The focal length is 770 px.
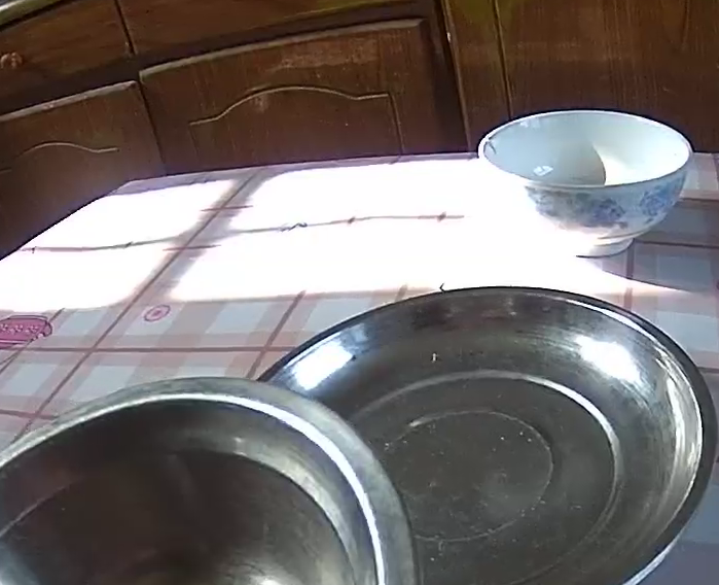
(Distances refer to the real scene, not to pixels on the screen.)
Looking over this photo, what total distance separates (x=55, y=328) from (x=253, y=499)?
411 millimetres

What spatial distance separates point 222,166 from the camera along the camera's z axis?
96.6 cm

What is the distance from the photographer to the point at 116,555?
18.6 centimetres

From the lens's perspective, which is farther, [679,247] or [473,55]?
[473,55]

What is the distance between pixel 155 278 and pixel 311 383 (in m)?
0.24

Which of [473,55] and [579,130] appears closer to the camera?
[579,130]

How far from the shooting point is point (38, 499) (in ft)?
0.61

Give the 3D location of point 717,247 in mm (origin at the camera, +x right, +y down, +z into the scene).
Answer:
(227, -39, 458)

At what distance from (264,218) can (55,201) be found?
59.3cm

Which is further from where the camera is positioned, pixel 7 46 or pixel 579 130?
pixel 7 46

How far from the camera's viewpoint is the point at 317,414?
0.17 m

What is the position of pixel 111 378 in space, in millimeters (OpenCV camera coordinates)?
(-153, 49, 458)

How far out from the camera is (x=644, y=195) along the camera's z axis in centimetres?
40.8

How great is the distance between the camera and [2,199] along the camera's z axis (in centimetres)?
110.4

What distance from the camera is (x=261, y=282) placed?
0.52 meters

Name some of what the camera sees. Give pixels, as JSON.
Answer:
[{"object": "blue-patterned bowl", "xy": [584, 176]}]

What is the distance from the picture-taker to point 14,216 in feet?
3.65

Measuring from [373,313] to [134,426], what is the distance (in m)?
0.22
